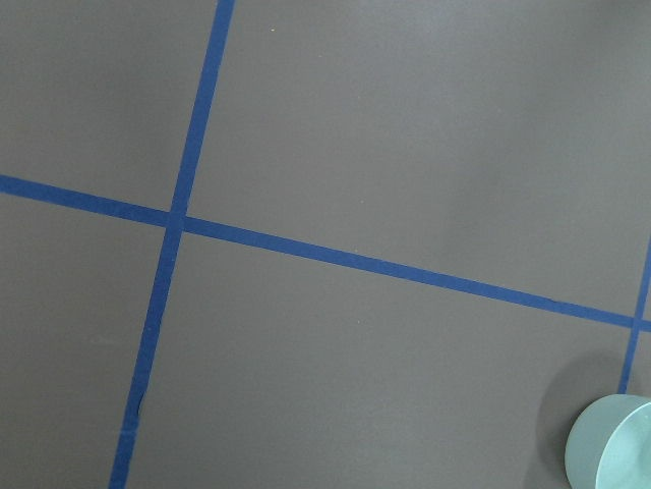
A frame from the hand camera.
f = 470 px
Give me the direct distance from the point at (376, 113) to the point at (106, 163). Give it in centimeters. 18.1 cm
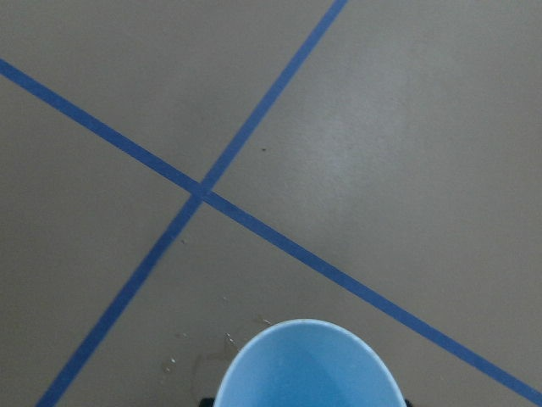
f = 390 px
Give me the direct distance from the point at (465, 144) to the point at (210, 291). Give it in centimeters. 25.6 cm
